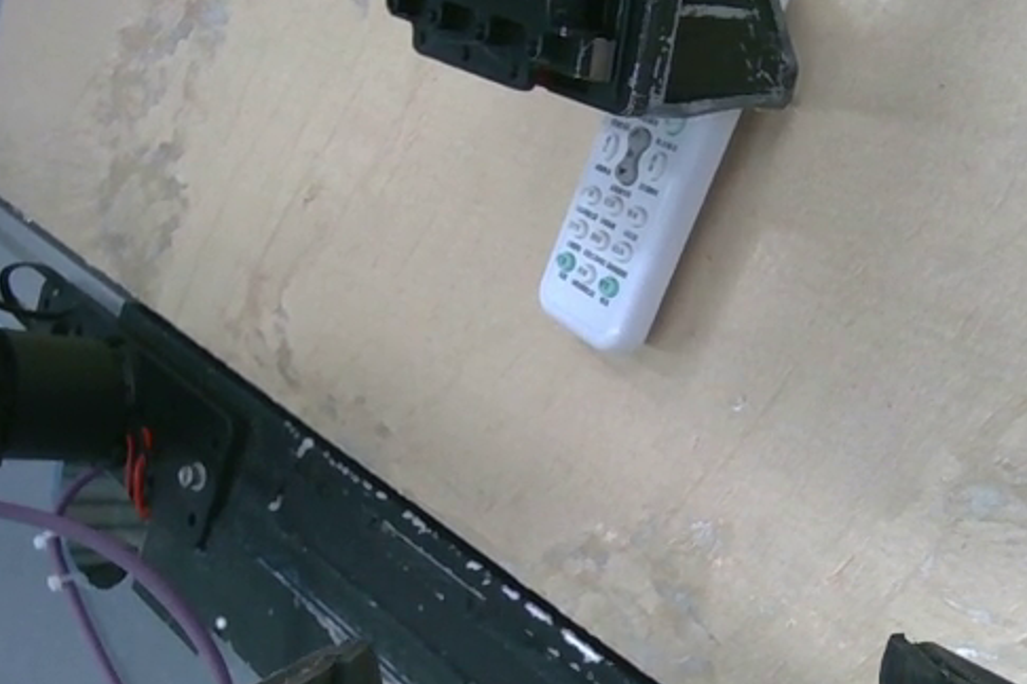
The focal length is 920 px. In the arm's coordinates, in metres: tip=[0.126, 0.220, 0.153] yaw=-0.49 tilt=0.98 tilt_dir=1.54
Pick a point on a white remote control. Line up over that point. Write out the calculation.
White remote control: at (654, 161)
Spot straight below the gripper: (907, 580)
Error right in the image ≈ -0.069 m
Error up in the image ≈ 0.129 m
Image right, in the arm's axes = (cos(yaw), sin(yaw)) = (cos(-0.49), sin(-0.49)) = (0.882, -0.471)
Image up, in the arm's axes = (-sin(yaw), cos(yaw)) = (0.471, 0.882)
Move = error right · image right + error up · image up = -0.069 · (0.882, -0.471) + 0.129 · (0.471, 0.882) = (0.000, 0.146) m
Goal = tip + move = (0.126, 0.220) + (0.000, 0.146) = (0.126, 0.366) m
Distance to move = √(0.000² + 0.146²) = 0.146 m
Lined up to begin with (within 0.02 m)? 0.146 ≥ 0.02, so no
